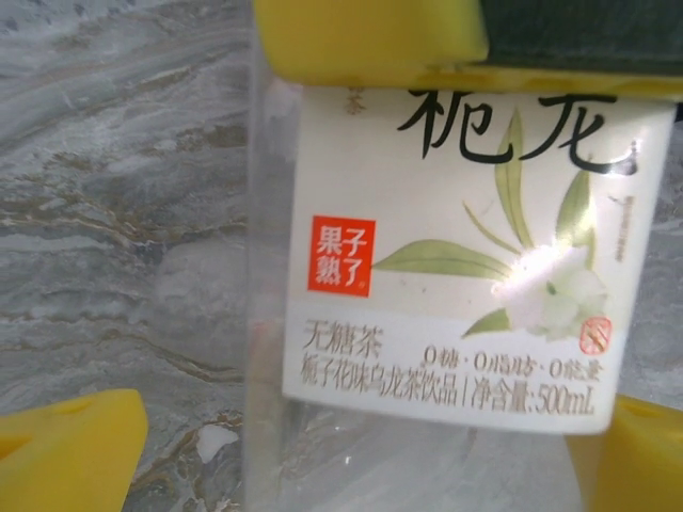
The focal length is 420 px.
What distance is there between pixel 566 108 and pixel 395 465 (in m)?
0.23

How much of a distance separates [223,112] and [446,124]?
34.8 cm

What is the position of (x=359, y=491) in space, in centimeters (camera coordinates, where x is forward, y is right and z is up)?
(22.9, 0.7, -12.9)

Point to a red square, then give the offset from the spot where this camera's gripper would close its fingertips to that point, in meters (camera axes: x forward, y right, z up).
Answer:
(342, 255), offset (-0.023, -0.002, 0.035)

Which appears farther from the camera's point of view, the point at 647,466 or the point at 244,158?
the point at 244,158

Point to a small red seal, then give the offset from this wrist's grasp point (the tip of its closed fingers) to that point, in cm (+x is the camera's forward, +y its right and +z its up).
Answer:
(597, 337), offset (-2.6, 3.9, 2.2)

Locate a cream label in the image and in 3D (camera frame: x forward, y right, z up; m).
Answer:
(470,353), at (0.068, 0.020, -0.016)

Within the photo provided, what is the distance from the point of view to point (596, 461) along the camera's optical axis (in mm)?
83

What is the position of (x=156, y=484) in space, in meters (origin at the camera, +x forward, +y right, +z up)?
(0.216, -0.099, -0.119)

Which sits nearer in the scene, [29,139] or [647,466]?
[647,466]

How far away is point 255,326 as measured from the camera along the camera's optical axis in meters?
0.27

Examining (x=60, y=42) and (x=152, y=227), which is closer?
(x=152, y=227)

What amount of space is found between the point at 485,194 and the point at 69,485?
8.5 cm

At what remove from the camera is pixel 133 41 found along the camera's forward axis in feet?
1.33

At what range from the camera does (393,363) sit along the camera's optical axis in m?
0.07

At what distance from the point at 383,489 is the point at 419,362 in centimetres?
19.8

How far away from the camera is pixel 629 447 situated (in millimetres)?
72

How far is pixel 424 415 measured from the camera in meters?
0.07

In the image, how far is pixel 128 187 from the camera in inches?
12.28

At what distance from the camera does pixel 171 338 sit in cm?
25.8

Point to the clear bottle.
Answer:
(352, 460)
